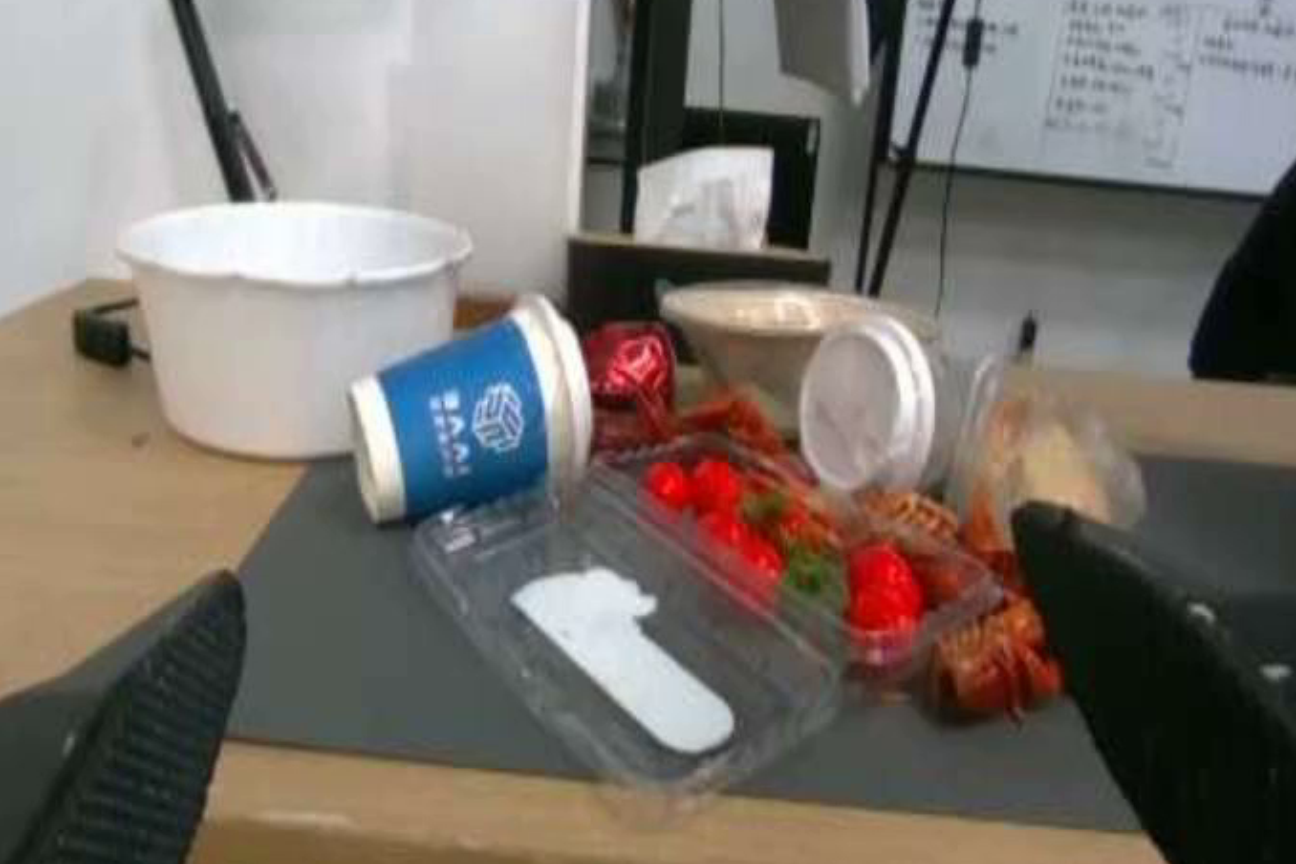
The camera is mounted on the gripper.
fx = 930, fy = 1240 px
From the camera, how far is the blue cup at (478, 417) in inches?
about 18.5 inches
